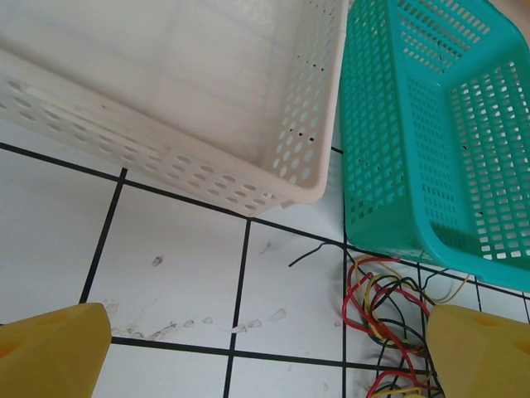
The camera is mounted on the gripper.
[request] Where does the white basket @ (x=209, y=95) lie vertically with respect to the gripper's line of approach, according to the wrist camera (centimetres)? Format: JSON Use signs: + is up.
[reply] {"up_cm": 2.8}
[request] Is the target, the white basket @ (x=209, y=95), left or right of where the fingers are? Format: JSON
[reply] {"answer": "left"}
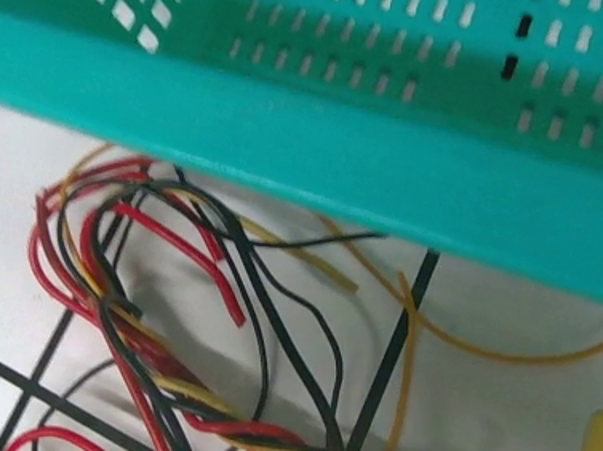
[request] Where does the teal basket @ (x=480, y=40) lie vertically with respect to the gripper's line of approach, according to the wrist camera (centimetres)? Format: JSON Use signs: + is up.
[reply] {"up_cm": 3.2}
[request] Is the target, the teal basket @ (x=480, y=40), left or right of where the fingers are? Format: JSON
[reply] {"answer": "right"}
